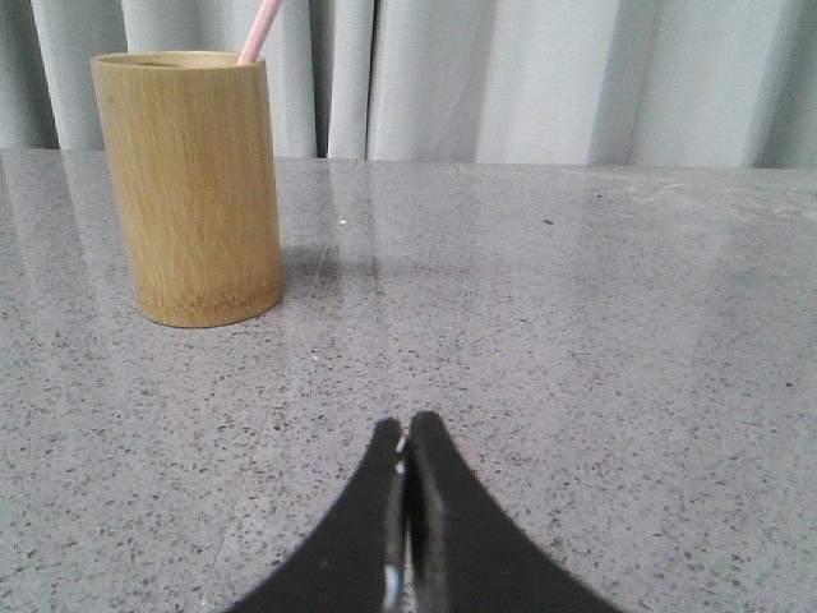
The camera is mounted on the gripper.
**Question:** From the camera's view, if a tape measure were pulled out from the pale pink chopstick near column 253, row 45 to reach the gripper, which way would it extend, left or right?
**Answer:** right

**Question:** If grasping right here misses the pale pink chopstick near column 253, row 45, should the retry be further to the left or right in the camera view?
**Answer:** left

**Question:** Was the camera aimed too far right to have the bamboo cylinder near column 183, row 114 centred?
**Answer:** yes

